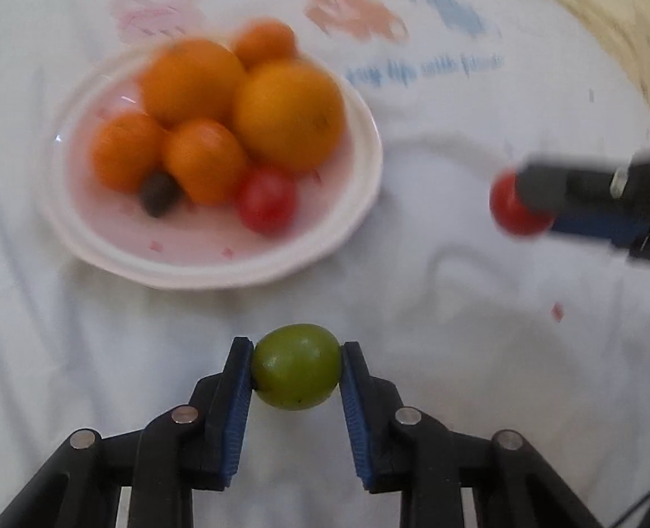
Question: What is the depth value of the plate @ [316, 232]?
Answer: It's about 16.3 centimeters away.

Question: What is the depth value of the spot at pixel [218, 96]?
Answer: It's about 16.3 centimeters away.

Question: What is the depth value of the green fruit @ [296, 375]?
Answer: It's about 10.9 centimeters away.

Question: What is the depth value of the spot at pixel [119, 85]?
Answer: It's about 17.7 centimeters away.

Question: What is the depth value of the spot at pixel [118, 239]?
Answer: It's about 14.6 centimeters away.

Question: What is the depth value of the spot at pixel [242, 158]?
Answer: It's about 16.0 centimeters away.

Question: Can you tell if the white cloth @ [489, 352] is more than 10 centimeters away from the camera? Return a boolean.
Answer: True

Question: What is the distance between the camera and the spot at pixel [352, 505]?
Answer: Its depth is about 13.1 centimeters.

